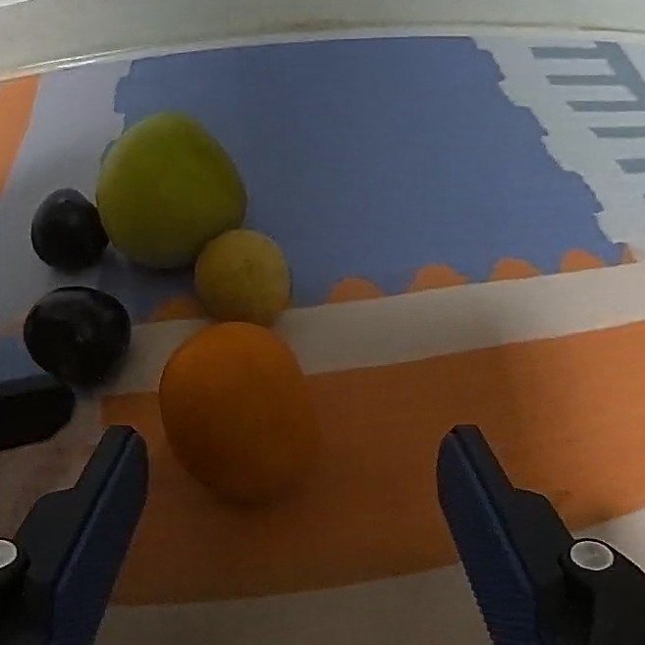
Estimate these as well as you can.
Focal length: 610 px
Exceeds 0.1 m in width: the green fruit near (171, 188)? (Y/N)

N

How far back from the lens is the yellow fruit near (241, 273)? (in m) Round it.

0.17

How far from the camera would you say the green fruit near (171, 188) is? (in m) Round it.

0.17

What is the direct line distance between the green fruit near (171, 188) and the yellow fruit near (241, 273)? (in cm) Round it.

3

